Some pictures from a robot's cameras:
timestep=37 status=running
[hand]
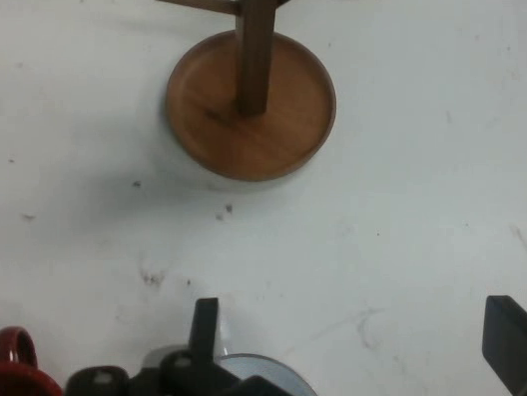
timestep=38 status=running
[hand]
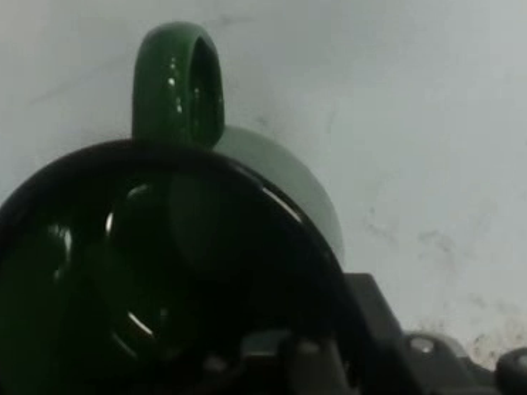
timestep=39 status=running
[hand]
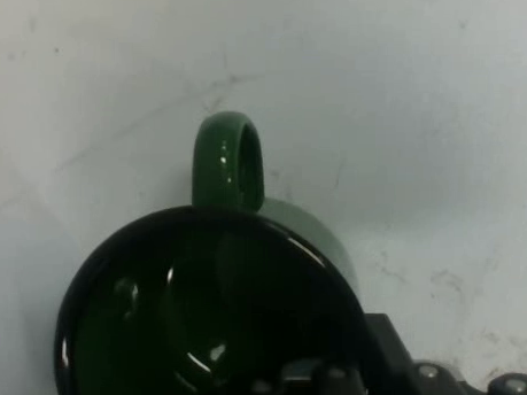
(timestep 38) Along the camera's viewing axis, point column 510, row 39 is 310 mm out.
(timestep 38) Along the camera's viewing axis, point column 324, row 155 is 318 mm out.
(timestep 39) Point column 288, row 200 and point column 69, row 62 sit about 104 mm from each other.
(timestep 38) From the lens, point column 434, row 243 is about 319 mm away.
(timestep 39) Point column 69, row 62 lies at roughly 279 mm from the camera.
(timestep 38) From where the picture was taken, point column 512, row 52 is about 311 mm away.
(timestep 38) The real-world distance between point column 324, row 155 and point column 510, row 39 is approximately 76 mm.
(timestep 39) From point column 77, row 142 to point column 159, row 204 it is 42 mm.
